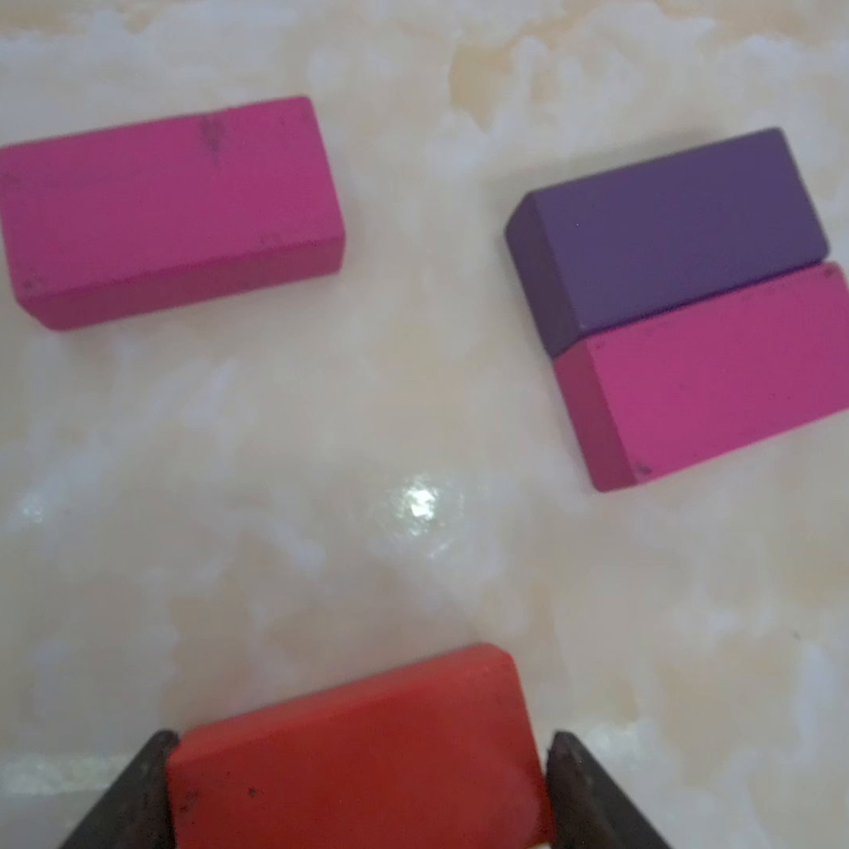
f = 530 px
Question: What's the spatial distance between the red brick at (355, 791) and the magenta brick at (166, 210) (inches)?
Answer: 3.9

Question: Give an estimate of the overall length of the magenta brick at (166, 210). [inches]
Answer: 2.3

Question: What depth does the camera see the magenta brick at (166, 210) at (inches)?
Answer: 3.8

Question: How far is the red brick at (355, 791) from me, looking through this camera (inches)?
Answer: 3.4

